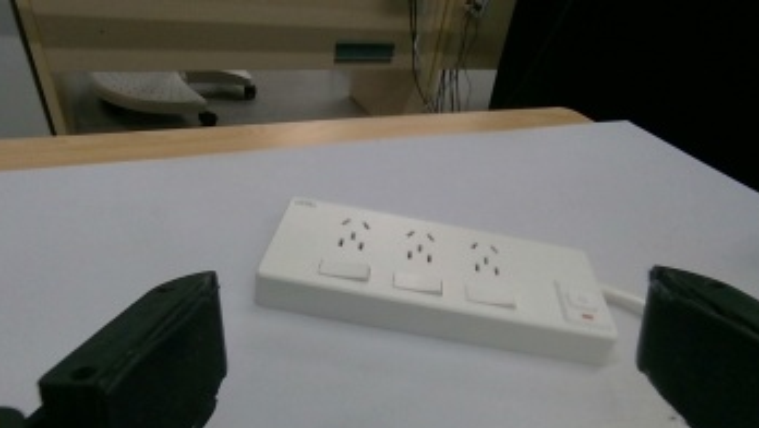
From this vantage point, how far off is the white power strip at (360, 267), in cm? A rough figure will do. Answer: around 28 cm
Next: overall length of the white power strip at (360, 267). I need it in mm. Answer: around 210 mm
